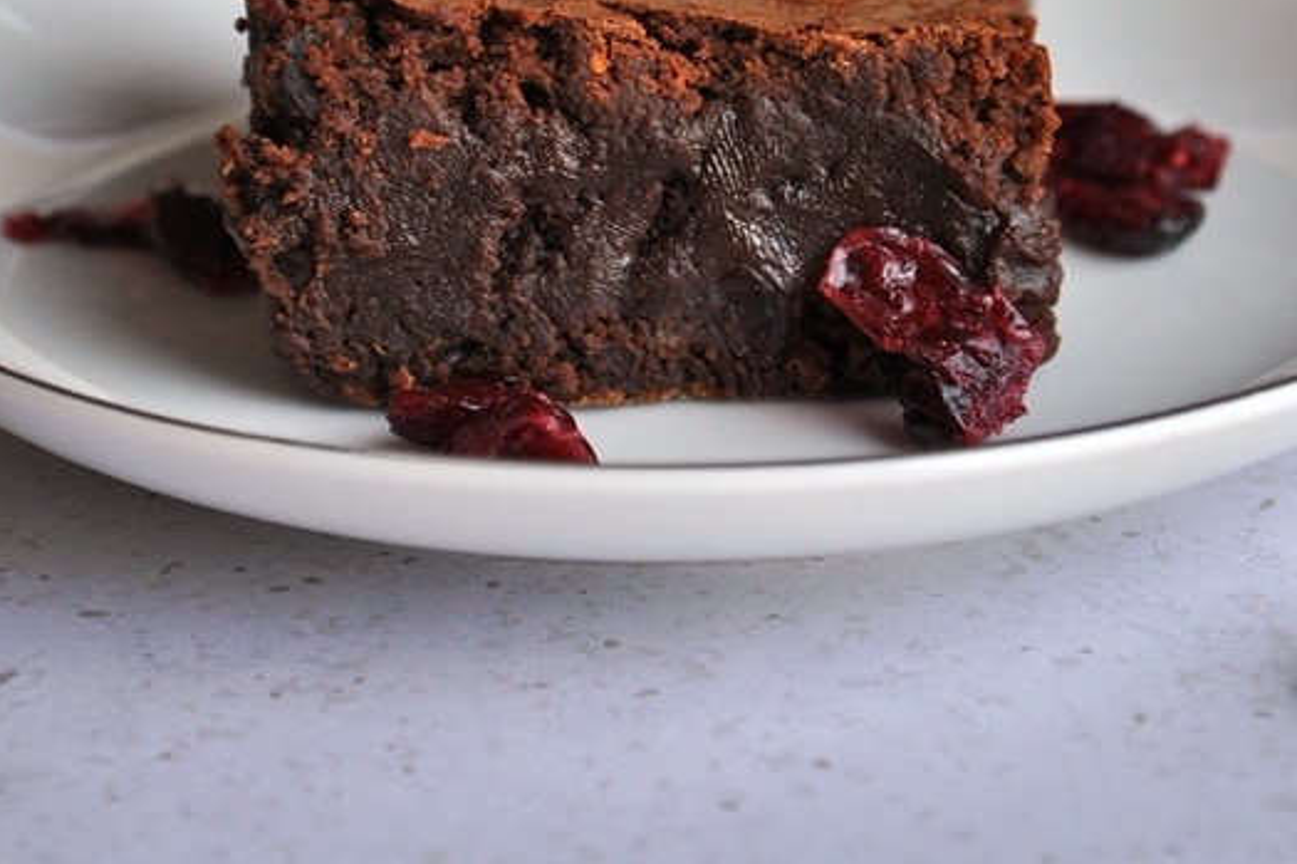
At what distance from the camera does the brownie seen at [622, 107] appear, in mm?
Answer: Somewhere near 398 millimeters.
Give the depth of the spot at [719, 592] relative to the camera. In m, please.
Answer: The camera is 0.380 meters from the spot at [719, 592].
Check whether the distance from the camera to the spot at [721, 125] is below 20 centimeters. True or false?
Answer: False.
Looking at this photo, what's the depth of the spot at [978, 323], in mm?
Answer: It's 397 millimeters away.
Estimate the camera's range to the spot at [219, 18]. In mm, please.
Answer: Maybe 481 millimeters.
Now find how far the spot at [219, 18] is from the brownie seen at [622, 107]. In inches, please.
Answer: That's roughly 3.7 inches.
